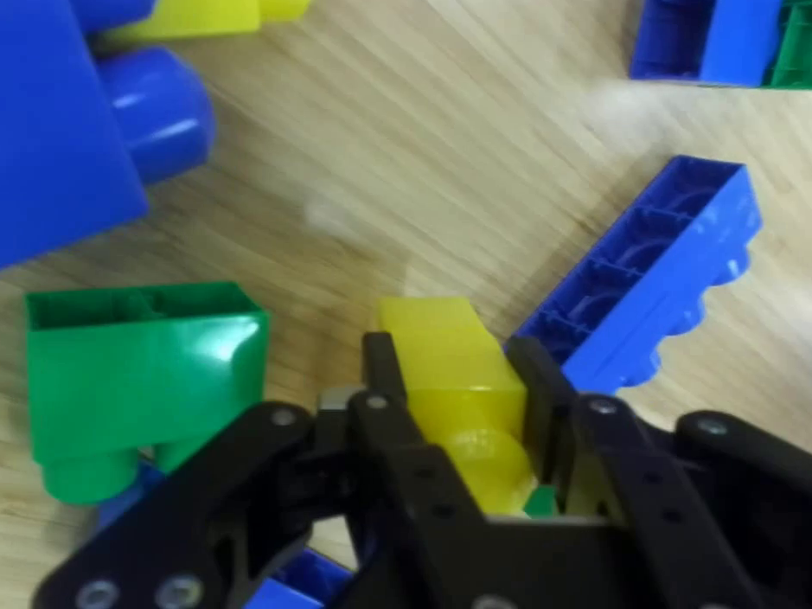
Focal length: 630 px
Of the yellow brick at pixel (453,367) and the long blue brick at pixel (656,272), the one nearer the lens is the yellow brick.
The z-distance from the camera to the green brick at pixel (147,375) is 16.7 cm.
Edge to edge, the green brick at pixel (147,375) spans 6.0 cm.
